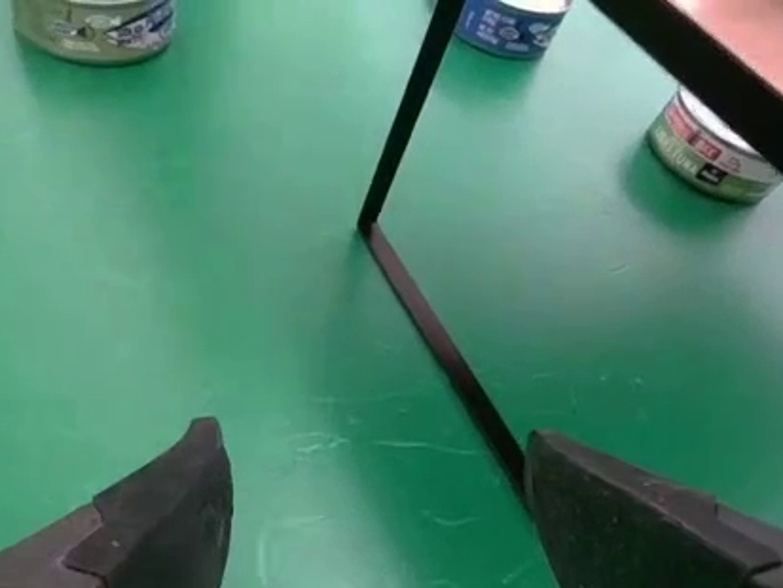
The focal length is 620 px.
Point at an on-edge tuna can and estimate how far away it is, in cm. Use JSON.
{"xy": [702, 150], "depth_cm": 35.4}
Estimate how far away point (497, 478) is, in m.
0.223
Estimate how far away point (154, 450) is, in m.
0.201
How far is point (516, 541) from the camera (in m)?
0.211
